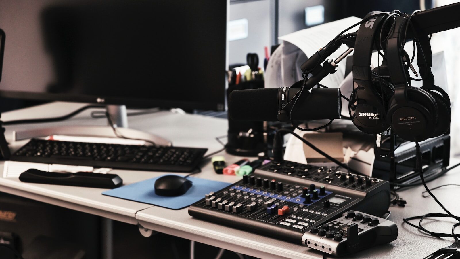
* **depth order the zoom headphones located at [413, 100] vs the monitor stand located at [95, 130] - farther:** monitor stand
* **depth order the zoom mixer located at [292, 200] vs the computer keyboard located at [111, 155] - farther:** computer keyboard
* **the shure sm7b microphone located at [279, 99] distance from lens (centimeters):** 114.6
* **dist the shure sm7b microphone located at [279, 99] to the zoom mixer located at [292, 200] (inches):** 8.4
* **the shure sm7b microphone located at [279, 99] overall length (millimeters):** 177
